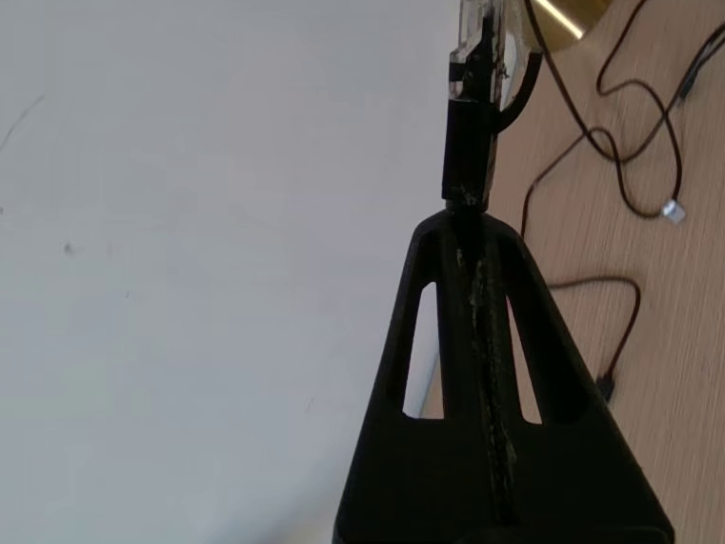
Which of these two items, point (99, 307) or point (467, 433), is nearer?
point (467, 433)

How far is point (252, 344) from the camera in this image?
51.0cm

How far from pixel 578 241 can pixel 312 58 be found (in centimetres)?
27.5

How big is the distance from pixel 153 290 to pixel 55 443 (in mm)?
122

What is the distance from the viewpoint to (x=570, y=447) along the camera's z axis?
7.8 cm

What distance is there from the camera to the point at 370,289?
22.25 inches

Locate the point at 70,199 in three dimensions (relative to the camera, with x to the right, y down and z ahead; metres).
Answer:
(-0.200, -0.050, 0.441)

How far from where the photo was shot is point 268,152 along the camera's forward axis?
514mm

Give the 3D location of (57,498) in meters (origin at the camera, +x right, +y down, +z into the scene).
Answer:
(-0.208, 0.155, 0.442)

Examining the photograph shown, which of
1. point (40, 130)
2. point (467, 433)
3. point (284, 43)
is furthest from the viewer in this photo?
point (284, 43)

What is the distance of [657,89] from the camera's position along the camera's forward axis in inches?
19.41

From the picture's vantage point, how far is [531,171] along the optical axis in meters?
0.585

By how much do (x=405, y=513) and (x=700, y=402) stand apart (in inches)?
15.00

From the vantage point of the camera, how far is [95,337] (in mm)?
451

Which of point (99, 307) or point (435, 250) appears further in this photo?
point (99, 307)

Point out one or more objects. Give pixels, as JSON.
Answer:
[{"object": "ethernet cable", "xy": [677, 161]}]

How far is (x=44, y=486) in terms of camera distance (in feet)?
1.437

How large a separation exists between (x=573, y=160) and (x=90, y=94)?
0.393 m
